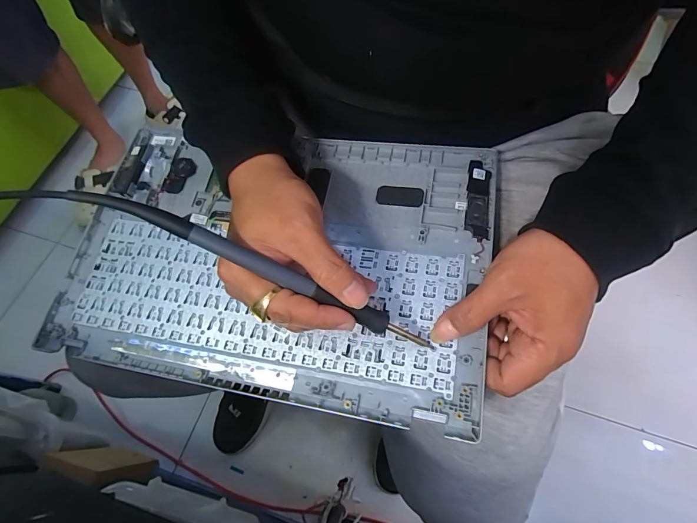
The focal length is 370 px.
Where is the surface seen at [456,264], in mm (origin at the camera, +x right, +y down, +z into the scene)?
(84, 3, 290)

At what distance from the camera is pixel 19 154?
1120 mm

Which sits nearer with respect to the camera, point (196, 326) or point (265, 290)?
point (265, 290)

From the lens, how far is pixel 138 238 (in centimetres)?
34.6

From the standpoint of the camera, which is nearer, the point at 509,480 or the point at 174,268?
the point at 509,480

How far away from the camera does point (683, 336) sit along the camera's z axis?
3.135 ft

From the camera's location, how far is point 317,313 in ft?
0.753

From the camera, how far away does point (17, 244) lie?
3.355 feet

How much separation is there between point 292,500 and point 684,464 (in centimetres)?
88.6

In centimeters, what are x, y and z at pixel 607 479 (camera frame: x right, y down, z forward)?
(61.5, 51.9, 88.8)

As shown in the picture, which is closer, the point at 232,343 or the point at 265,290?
the point at 265,290

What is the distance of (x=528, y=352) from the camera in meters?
0.237

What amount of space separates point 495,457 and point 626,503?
855mm

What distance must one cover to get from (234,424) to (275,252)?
2.304 ft

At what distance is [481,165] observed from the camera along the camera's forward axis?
0.320m

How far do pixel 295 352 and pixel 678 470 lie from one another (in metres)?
1.057

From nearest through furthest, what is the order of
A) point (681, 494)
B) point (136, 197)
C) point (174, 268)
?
point (174, 268) → point (136, 197) → point (681, 494)

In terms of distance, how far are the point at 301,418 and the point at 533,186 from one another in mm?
709

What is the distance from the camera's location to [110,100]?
4.124ft

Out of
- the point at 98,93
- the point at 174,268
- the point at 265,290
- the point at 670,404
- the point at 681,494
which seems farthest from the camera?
the point at 98,93

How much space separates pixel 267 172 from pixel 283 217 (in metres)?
0.043

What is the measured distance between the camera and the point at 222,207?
0.348 meters

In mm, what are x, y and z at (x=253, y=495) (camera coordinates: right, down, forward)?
(-200, 491, 786)
